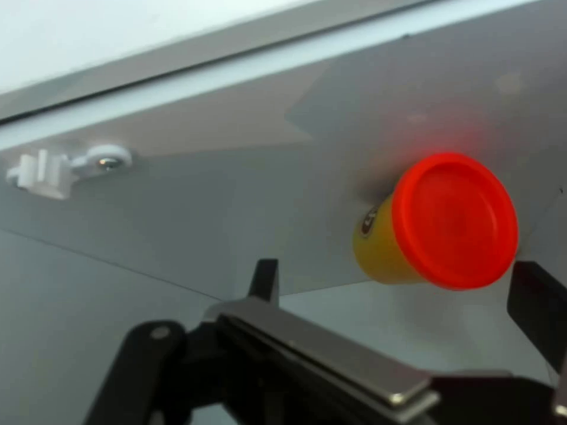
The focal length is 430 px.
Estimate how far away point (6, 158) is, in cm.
13.4
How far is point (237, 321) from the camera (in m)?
0.107
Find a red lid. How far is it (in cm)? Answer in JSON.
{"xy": [457, 221], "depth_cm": 16.6}
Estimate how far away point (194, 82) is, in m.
0.117
